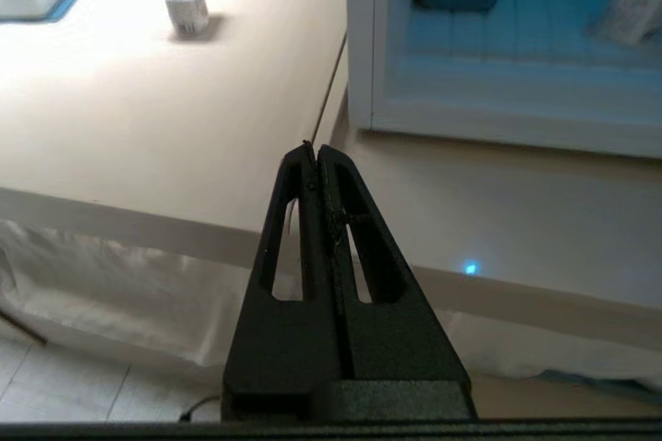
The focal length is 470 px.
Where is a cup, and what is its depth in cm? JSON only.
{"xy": [187, 8], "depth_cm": 58.3}
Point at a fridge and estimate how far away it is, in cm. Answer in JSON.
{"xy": [361, 35], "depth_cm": 36.6}
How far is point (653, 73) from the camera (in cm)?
38.9
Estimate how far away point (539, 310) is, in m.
0.383
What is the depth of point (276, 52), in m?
0.567
